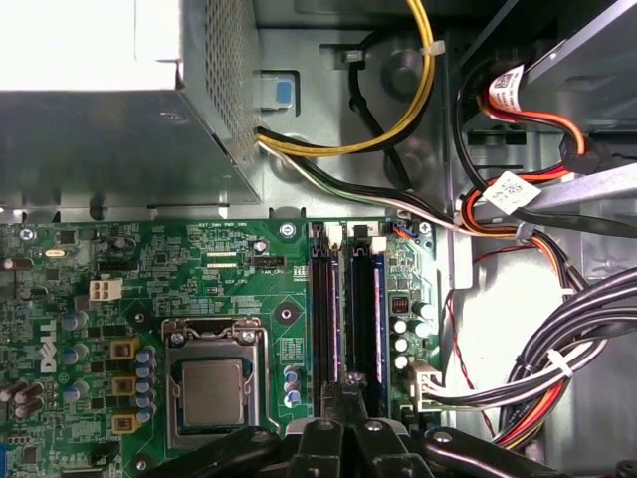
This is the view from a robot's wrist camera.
Find the real distance, not the image one, between the motherboard seen at (199, 270) and the processor socket seen at (211, 389). Around 61 mm, point to point.
Find the real distance, not the image one, between the spot at (192, 48) and the power supply seen at (109, 99). Around 18 mm, point to point.
Find the real distance, not the image one, between the spot at (349, 45) and the spot at (573, 132). Around 133 mm, point to point.
Find the real distance, not the image one, between the spot at (596, 355) and the spot at (123, 308). Around 216 mm, point to point.
Find the real distance, not the image one, between the spot at (295, 268) and the spot at (231, 419). Around 83 mm, point to point.
What's the distance from my viewpoint to the motherboard seen at (199, 270)? Roughly 205 mm from the viewpoint.
Depth of the spot at (231, 419) minus depth of the spot at (192, 48)? Around 124 mm, I think.
